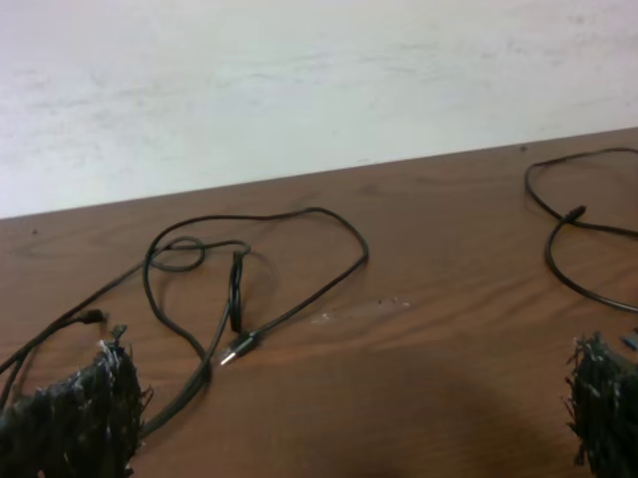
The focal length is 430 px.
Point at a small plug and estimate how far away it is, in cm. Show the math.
Position in the image: (245, 343)
Opposite edges: (222, 355), (257, 336)
Size in the image = √((257 - 222)² + (355 - 336)²) = 40 px
Physical size ≈ 3.0 cm
Distance = focal length × physical size / size in the image = 430 × 3.0 / 40 = 32.2 cm
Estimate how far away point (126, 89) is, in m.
0.53
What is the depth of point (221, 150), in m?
0.59
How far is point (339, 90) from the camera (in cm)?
57.1
